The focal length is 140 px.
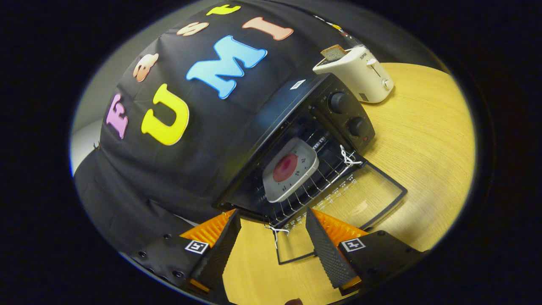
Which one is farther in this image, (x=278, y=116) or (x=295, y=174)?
(x=295, y=174)

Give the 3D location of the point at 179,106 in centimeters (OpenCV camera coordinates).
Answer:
(-49.4, -31.1, 55.2)

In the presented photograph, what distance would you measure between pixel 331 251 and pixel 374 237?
33 millimetres

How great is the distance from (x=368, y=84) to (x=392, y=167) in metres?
0.226

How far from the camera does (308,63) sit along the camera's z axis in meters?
0.554

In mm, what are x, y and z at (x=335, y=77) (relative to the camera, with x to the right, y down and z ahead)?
(92, -137, 159)

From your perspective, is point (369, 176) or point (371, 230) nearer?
point (371, 230)

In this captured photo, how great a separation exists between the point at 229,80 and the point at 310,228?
715 mm

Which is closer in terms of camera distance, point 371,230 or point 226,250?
point 226,250

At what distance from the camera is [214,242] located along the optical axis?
0.074 metres

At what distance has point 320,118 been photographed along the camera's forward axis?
0.196m

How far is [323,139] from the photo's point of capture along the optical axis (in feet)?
1.046

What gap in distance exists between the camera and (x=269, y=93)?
2.007ft

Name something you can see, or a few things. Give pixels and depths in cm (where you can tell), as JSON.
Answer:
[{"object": "wooden table", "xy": [423, 140]}, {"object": "wire rack", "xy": [322, 178]}, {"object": "white square plate", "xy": [292, 169], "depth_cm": 28.1}, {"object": "white pop-up toaster", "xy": [360, 74], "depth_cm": 21.4}, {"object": "black toaster oven", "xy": [296, 127]}]

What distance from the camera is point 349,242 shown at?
0.063m

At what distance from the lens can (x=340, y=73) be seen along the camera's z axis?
0.265 metres

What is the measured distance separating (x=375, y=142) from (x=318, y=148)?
140 millimetres

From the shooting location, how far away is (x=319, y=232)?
0.304 feet
